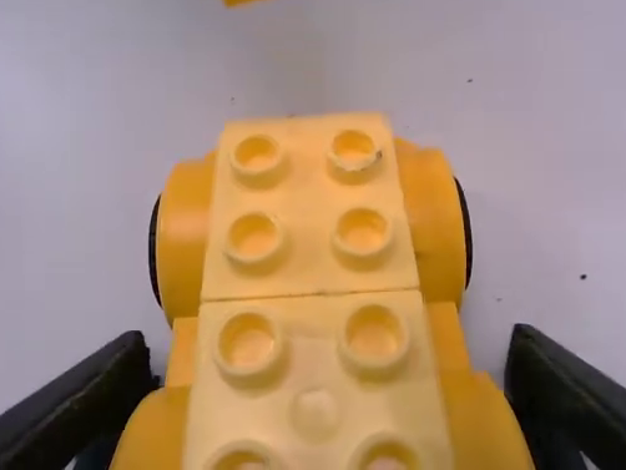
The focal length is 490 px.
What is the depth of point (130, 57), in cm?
17.3
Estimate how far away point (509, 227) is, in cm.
12.3
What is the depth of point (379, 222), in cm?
7.7
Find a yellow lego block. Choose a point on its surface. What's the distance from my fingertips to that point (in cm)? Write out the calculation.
Where the fingertips would meet: at (329, 355), depth ~ 9.5 cm
Yellow lego block: at (312, 383), depth ~ 6.4 cm
Forward = object depth - fingertip depth = 6.4 - 9.5 = -3.1 cm
Right of the fingertips ~ -0.2 cm
Down from the fingertips ~ -0.8 cm
Distance = sqrt(forward**2 + right**2 + down**2) = sqrt((-3.1)**2 + (-0.2)**2 + (-0.8)**2) = 3.2 cm
